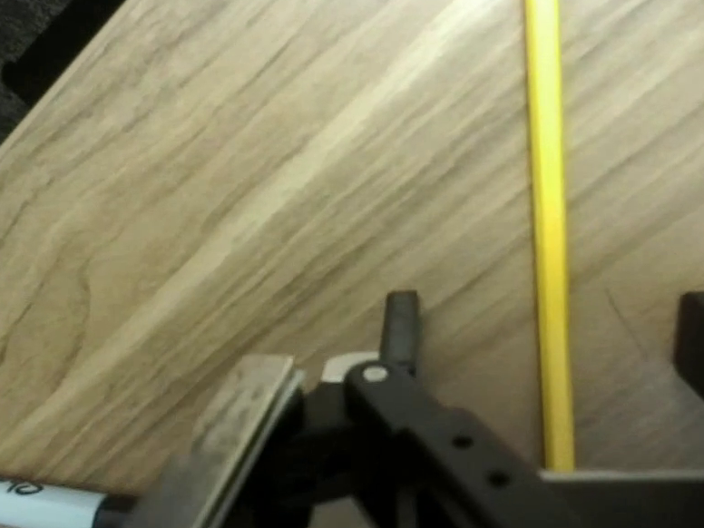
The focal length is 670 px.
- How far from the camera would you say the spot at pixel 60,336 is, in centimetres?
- 18.7 centimetres.
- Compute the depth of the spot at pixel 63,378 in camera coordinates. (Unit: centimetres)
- Depth: 19.1 centimetres.
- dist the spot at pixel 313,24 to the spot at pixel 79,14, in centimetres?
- I'd say 85.9 centimetres.
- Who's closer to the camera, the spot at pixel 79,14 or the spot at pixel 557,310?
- The spot at pixel 557,310 sits closer.
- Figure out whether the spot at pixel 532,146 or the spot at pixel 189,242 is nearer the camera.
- The spot at pixel 532,146 is closer.
